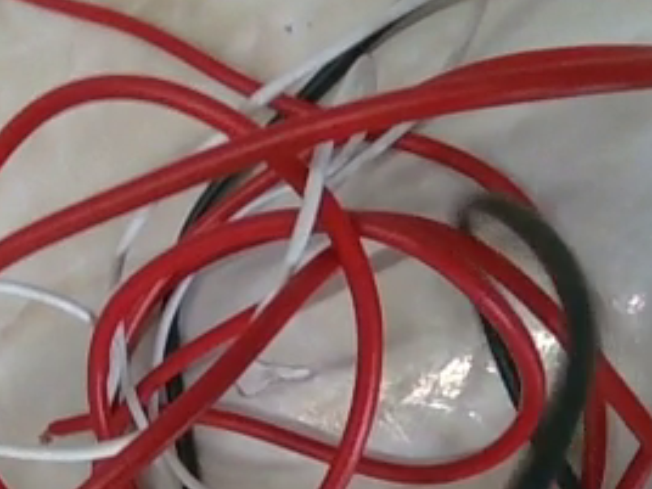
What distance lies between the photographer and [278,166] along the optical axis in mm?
141

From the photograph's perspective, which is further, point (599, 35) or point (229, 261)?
point (229, 261)

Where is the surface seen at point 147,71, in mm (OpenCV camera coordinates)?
(-33, -31, 176)

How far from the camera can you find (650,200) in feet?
0.47

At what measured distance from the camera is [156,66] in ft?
0.57

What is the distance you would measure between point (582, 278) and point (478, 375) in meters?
0.02

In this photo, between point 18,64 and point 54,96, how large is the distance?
0.61 inches

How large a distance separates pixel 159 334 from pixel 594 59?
0.08 m

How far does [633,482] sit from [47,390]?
10.8cm

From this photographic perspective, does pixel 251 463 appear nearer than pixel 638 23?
No

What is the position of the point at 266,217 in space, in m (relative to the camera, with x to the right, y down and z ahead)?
(-0.009, -0.004, 0.146)

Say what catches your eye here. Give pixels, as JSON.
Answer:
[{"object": "black cable", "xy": [541, 456]}]

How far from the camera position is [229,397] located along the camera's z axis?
0.552ft

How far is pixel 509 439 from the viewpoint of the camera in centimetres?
14.8

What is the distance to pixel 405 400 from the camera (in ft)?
0.51

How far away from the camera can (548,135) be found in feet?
0.49

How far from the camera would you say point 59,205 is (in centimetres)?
18.2
